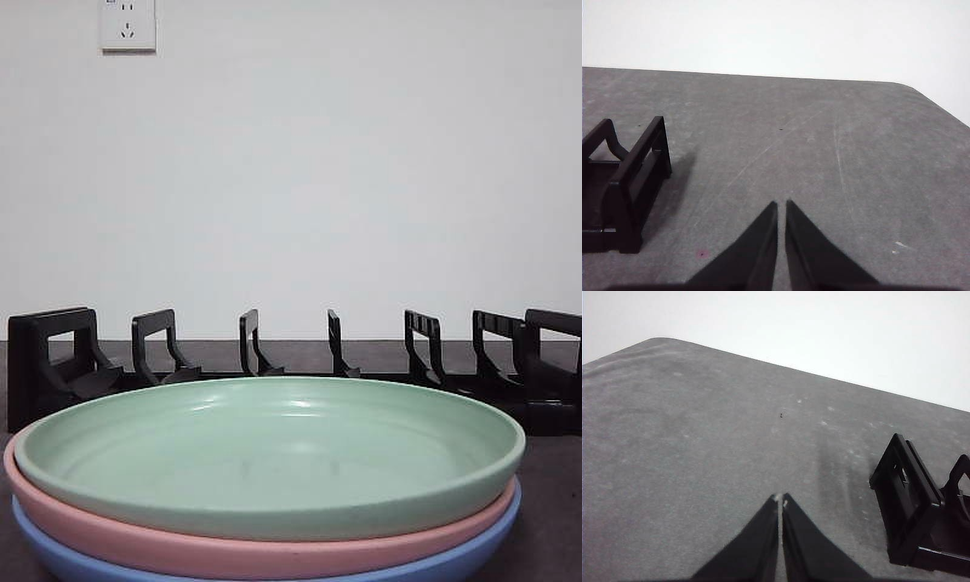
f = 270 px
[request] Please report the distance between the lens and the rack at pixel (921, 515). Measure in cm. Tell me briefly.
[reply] Looks like 23.3 cm.
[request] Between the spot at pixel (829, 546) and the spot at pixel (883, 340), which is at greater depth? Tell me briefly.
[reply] I think the spot at pixel (883, 340).
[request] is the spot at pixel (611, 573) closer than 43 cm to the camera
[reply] Yep
